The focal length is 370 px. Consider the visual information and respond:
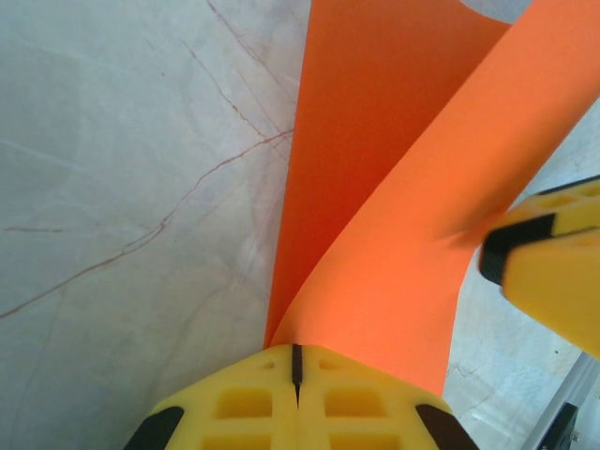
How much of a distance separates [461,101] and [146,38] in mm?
100

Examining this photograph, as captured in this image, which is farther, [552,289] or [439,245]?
[439,245]

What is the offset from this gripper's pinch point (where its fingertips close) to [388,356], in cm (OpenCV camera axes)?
(3.1, 0.9, 3.2)

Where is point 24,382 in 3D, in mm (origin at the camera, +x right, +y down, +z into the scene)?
(-42, 24, 56)

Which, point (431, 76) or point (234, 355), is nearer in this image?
point (234, 355)

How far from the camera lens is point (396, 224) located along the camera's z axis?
4.33 inches

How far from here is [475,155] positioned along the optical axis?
134 mm

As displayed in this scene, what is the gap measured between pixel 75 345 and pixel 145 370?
0.014 meters

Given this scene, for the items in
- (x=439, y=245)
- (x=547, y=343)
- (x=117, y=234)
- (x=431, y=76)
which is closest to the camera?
(x=117, y=234)

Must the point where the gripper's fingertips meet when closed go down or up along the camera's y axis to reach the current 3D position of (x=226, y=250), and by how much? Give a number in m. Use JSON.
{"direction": "up", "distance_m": 0.030}

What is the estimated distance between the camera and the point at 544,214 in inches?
4.40

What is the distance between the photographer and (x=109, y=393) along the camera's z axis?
65 mm

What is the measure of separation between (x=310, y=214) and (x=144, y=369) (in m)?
0.048

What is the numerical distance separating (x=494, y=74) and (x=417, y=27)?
0.163 ft

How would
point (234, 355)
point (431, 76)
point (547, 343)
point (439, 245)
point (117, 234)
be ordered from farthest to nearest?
point (547, 343), point (439, 245), point (431, 76), point (234, 355), point (117, 234)

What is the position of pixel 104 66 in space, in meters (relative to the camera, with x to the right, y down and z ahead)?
(-0.028, -0.024, 0.054)

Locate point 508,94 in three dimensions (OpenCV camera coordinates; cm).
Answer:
(8.2, -5.1, 14.0)

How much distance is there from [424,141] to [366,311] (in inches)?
2.13

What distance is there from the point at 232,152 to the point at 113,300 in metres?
0.034

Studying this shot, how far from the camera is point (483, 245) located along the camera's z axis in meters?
0.114

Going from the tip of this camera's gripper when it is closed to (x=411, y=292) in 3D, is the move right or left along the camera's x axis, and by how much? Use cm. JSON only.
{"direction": "right", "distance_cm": 3.9}

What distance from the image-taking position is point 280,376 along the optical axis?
2.84 inches

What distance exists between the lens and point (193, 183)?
0.221 feet

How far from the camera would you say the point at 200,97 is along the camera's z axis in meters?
0.065

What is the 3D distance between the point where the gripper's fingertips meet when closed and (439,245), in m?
0.068

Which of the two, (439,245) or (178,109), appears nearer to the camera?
(178,109)

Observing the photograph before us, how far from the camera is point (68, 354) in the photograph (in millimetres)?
60
